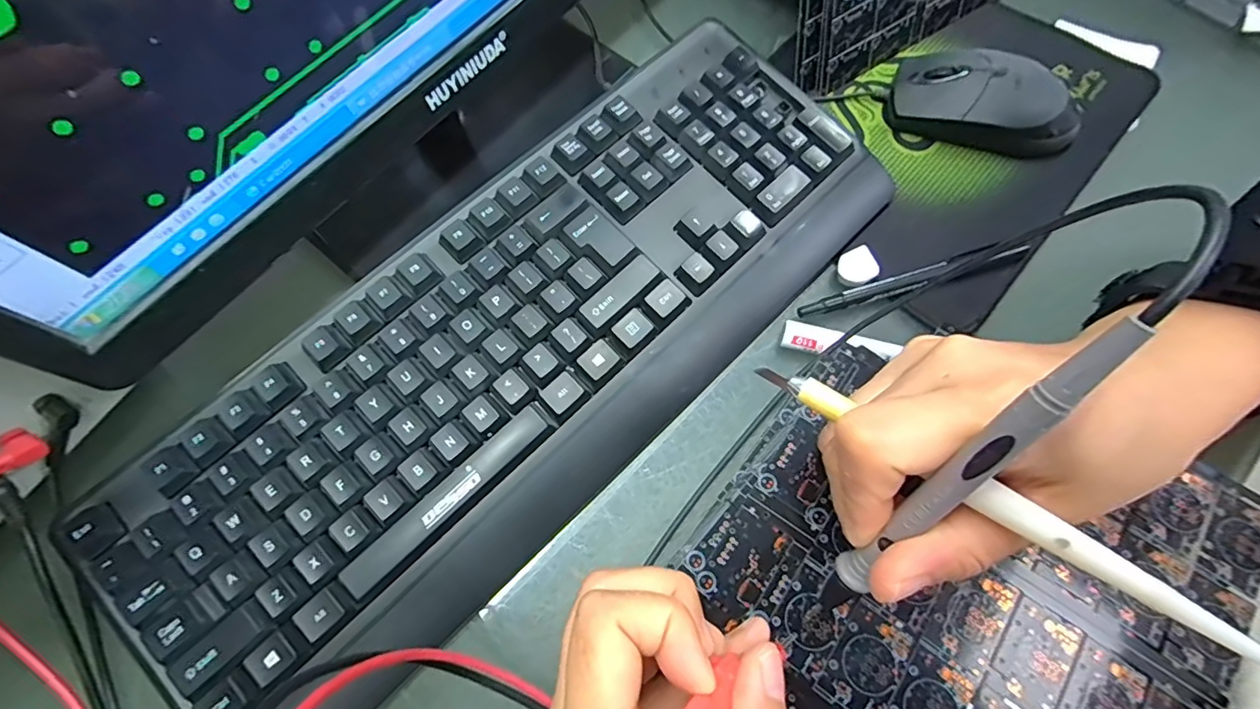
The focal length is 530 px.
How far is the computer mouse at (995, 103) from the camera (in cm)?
32.9
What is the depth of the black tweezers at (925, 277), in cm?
30.4
